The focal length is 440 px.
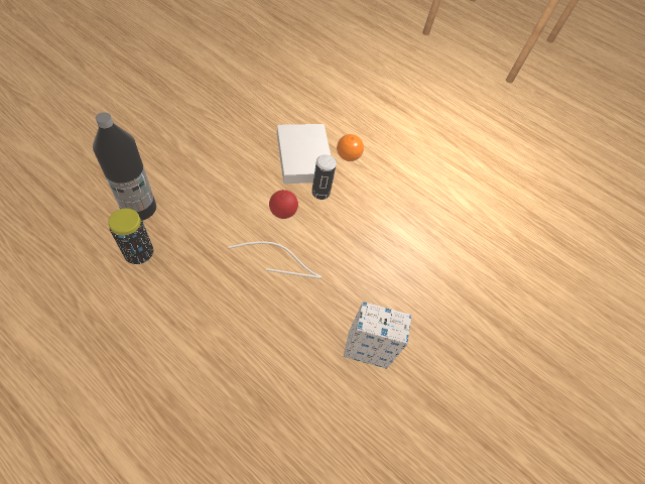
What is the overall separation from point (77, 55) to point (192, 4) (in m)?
0.483

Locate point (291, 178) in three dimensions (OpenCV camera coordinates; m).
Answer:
(-0.087, -0.179, 1.244)

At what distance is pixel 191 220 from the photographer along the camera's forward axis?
115.8 cm

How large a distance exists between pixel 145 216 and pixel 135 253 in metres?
0.143

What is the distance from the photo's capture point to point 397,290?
111.8 centimetres

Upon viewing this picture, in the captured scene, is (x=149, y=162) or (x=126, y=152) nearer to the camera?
(x=126, y=152)

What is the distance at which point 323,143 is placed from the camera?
51.37 inches

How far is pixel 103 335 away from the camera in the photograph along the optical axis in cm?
97.3

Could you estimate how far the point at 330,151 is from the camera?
129.2 cm

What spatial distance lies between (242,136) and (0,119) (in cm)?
68.7

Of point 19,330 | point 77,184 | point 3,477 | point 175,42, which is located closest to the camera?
point 3,477

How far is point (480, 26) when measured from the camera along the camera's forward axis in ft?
5.959

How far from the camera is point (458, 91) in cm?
157.4

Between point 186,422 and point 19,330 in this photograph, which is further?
point 19,330

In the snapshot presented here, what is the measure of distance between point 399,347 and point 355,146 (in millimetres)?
628

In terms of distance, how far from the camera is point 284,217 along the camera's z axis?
1.159m

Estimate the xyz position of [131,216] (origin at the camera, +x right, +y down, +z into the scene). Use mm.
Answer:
(-424, -57, 974)

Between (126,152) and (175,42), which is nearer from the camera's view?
(126,152)

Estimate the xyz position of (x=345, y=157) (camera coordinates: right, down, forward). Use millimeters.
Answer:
(67, -248, 1295)

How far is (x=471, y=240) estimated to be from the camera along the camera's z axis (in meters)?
1.229

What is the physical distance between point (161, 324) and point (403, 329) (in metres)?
0.544

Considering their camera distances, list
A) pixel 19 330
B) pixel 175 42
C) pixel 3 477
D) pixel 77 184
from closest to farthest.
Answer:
1. pixel 3 477
2. pixel 19 330
3. pixel 77 184
4. pixel 175 42

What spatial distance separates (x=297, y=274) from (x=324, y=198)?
0.253 m
